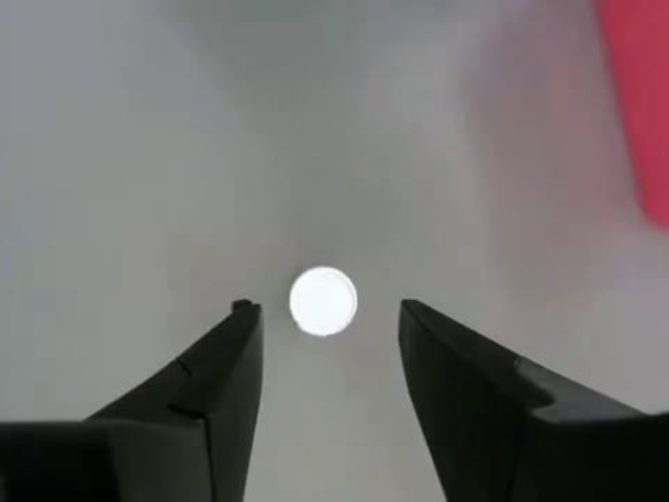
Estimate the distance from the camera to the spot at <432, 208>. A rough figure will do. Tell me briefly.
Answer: Maybe 24 cm.
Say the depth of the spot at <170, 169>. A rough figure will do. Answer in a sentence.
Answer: It's 23 cm away.
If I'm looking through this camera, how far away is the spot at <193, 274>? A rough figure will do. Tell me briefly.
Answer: 23 cm.
